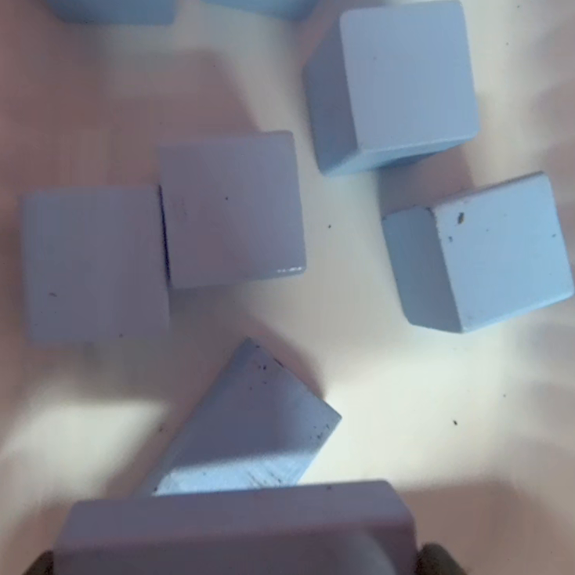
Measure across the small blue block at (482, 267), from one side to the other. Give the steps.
Actual size: about 2.9 cm
Edge pixels: (462, 194), (497, 321)
Apparent size = sqrt((497 - 462)^2 + (321 - 194)^2) = 132 px
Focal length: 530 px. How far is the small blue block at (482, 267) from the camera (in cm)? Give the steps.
Depth = focal length * actual size / apparent size = 530 * 2.9 / 132 = 11.6 cm
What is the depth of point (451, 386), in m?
0.153
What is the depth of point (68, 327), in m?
0.110
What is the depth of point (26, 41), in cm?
13.7
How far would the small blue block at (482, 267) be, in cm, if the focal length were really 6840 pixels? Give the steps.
Depth = focal length * actual size / apparent size = 6840 * 2.9 / 132 = 150.3 cm
